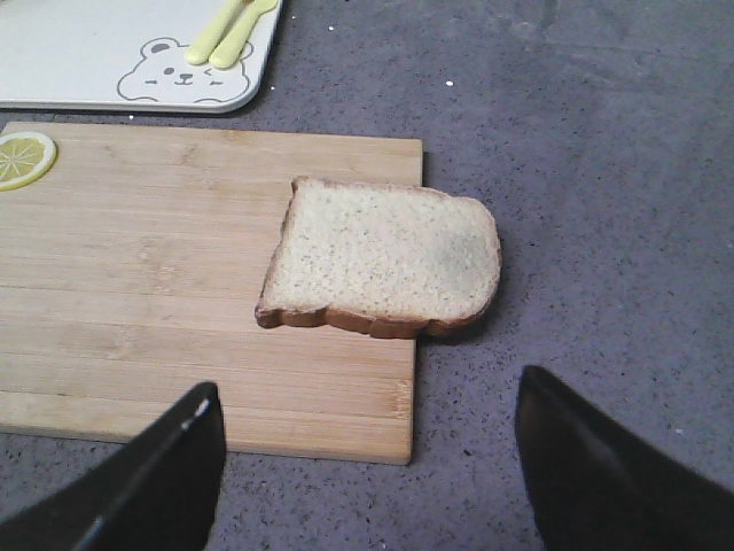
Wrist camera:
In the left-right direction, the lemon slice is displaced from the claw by 10.0 in to the left.
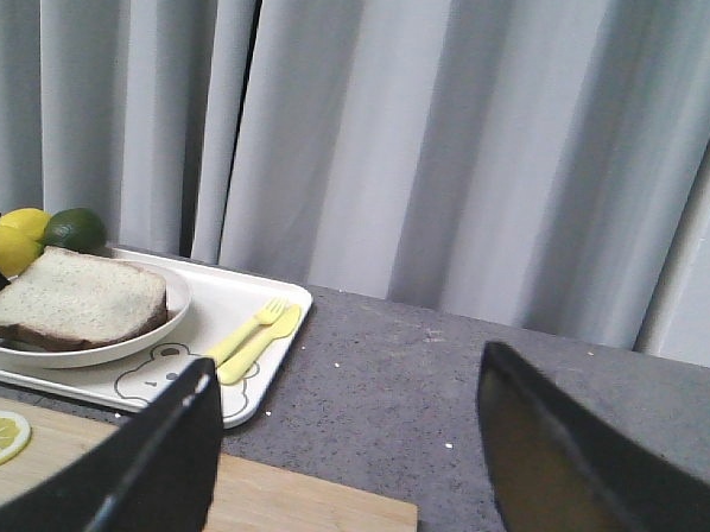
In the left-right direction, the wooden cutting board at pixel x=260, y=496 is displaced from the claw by 2.3 in to the left.
